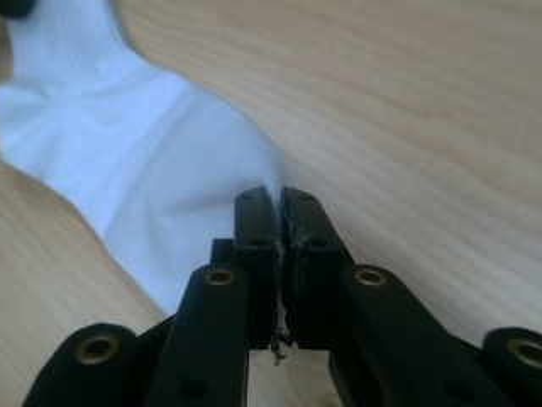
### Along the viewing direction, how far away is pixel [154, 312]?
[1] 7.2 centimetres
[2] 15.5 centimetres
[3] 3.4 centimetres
[2] 15.5 centimetres

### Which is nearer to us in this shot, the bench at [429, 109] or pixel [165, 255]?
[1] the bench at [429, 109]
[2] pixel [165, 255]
[2] pixel [165, 255]

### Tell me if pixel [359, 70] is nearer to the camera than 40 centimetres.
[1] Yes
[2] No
[1] Yes

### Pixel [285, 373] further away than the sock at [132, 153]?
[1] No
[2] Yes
[1] No

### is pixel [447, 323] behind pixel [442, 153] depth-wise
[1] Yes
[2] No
[2] No

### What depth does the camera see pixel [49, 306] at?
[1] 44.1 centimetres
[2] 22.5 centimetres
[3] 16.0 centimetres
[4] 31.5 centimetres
[3] 16.0 centimetres

